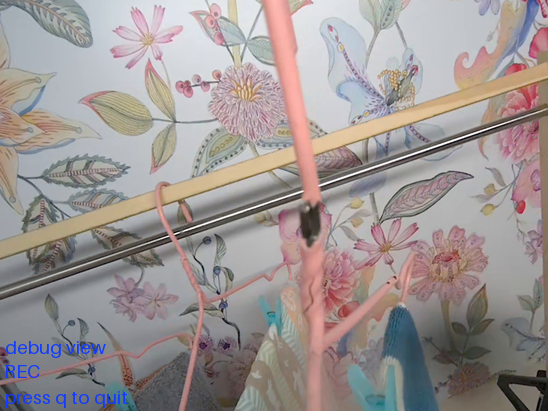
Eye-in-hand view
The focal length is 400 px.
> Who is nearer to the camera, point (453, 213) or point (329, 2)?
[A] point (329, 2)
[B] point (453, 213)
[A] point (329, 2)
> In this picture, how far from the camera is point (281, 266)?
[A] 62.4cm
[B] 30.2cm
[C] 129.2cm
[A] 62.4cm
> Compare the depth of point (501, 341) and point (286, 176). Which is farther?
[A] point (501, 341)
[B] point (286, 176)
[A] point (501, 341)
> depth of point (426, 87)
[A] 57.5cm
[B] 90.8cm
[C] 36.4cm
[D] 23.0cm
[A] 57.5cm
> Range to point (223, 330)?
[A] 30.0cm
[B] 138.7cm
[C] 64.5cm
[C] 64.5cm
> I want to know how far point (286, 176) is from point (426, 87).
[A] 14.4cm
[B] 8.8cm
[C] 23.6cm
[C] 23.6cm
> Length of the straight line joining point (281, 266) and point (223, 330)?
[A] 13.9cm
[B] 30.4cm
[A] 13.9cm
